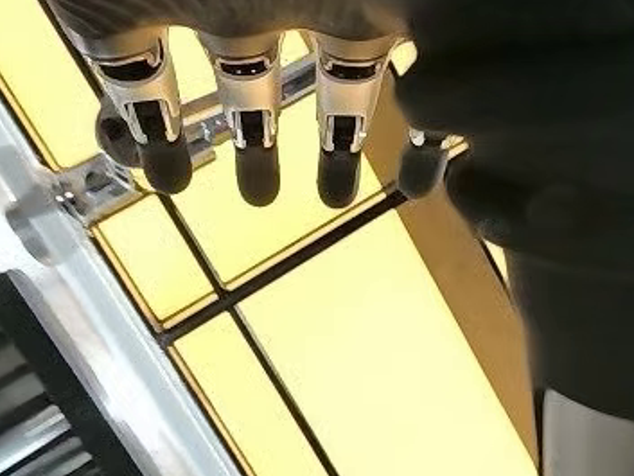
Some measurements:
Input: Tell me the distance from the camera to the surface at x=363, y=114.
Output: The range from the camera to the surface at x=363, y=114 is 18.0 cm.
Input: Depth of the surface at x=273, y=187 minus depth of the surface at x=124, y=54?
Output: How much farther the surface at x=273, y=187 is than the surface at x=124, y=54 from the camera: 10.1 cm.
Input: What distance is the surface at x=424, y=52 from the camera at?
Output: The surface at x=424, y=52 sits 6.1 cm from the camera.
